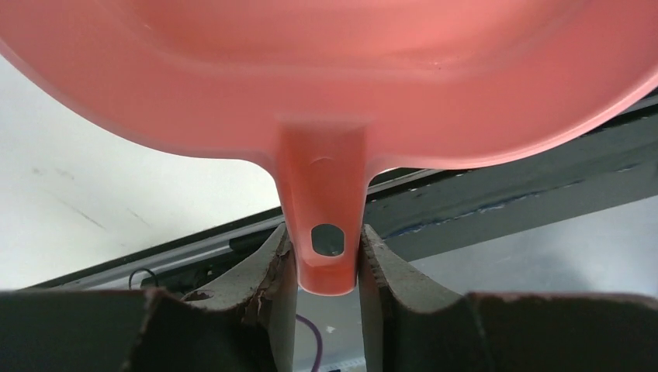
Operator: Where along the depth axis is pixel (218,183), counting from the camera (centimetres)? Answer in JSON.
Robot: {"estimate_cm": 29.0}
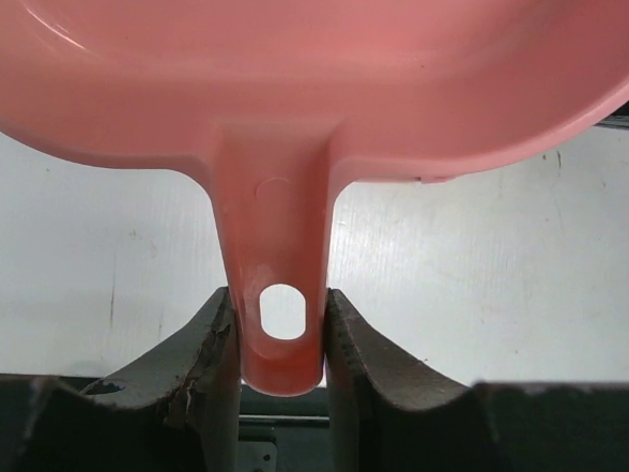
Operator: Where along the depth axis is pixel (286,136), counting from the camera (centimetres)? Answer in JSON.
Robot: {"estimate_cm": 9.7}
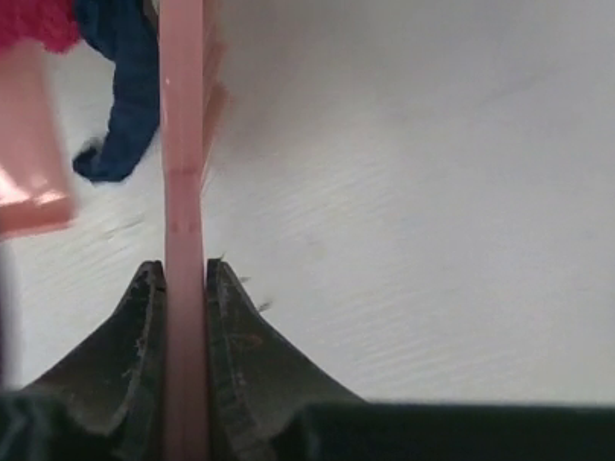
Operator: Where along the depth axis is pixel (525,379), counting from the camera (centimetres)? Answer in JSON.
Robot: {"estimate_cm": 30.2}
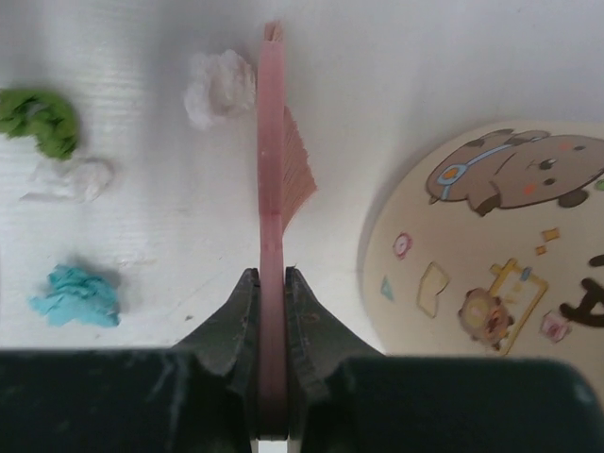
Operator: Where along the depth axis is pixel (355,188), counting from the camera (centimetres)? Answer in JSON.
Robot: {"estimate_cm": 27.8}
